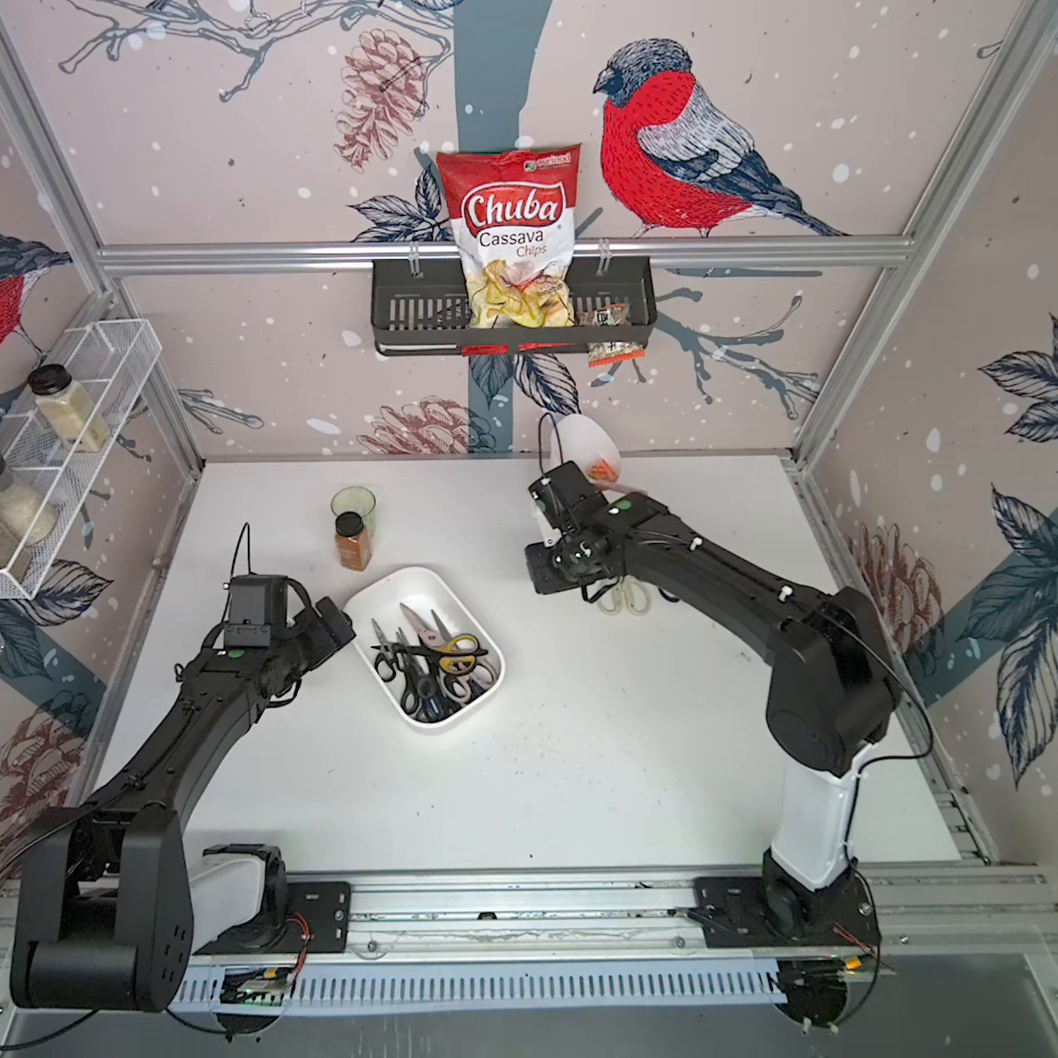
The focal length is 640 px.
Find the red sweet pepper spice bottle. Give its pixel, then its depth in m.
(353, 540), 1.017 m
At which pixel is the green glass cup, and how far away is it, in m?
(350, 499), 1.097 m
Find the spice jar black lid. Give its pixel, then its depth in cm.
(65, 403), 74.4 cm
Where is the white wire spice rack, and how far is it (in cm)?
(53, 453), 80.6 cm
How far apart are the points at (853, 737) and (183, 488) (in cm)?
116.3
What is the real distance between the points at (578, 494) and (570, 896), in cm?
48.0
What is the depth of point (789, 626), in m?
0.509
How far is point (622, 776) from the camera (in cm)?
85.7
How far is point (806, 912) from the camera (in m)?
0.651
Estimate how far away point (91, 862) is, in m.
0.448
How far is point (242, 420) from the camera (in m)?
1.220
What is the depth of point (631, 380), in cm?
118.1
